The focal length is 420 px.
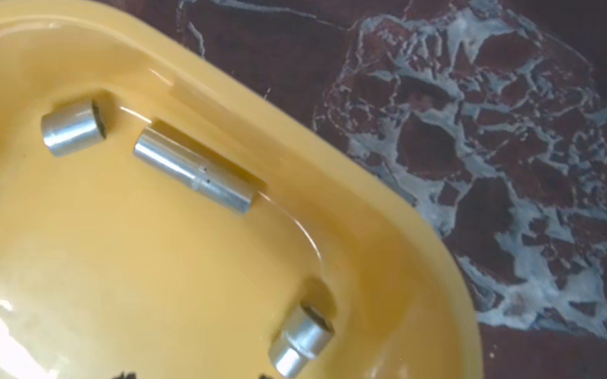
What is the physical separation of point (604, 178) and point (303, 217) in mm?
119

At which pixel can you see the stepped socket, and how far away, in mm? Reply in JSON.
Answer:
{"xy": [300, 338], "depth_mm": 159}

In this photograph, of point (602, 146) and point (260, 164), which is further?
point (602, 146)

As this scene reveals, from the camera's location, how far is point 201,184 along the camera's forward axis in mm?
150

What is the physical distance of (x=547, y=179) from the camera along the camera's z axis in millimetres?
197

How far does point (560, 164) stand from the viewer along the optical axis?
197 millimetres

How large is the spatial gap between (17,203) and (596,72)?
22.9 cm

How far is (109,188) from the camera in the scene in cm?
14.9

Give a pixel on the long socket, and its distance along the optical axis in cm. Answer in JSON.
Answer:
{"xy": [194, 172], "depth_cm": 14.9}

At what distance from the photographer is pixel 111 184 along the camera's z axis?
0.15 metres

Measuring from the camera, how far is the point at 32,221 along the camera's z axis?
14.2 centimetres

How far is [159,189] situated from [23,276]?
0.06m

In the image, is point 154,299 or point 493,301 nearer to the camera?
point 154,299

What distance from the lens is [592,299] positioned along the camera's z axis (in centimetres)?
20.6

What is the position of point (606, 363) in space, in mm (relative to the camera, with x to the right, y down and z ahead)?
(113, 63, 210)

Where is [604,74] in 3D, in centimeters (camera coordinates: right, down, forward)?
(11.1, -4.3, 19.8)

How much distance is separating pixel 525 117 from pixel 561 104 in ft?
0.05

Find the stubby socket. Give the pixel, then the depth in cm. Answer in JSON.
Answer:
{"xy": [72, 129], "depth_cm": 13.3}

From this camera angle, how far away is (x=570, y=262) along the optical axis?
0.663 feet

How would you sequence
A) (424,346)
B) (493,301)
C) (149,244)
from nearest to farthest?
(424,346)
(149,244)
(493,301)
